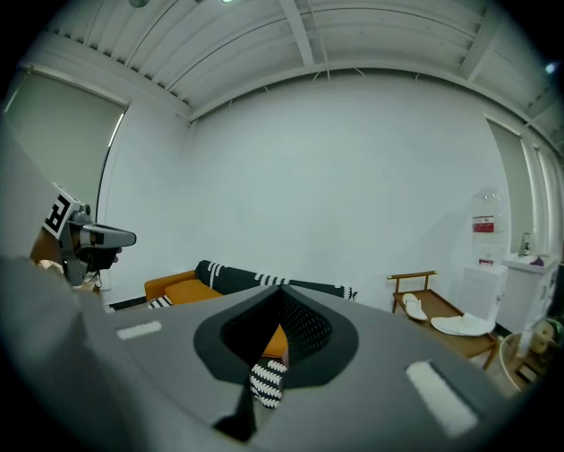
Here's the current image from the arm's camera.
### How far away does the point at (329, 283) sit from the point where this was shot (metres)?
0.957

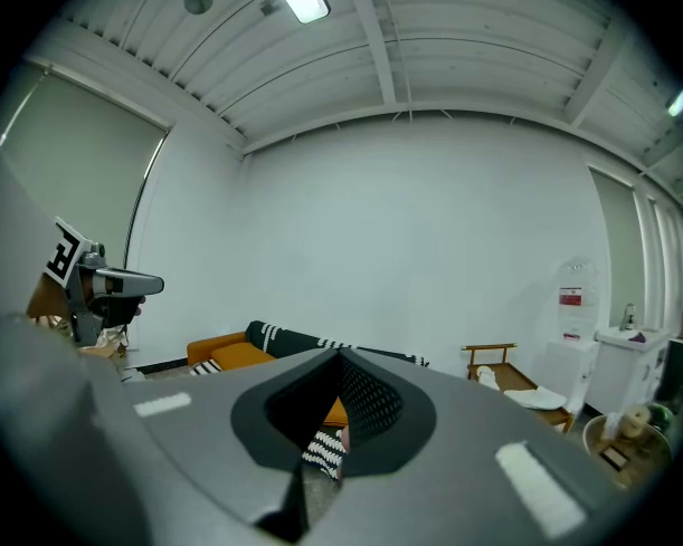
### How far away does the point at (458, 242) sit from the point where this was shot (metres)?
1.025

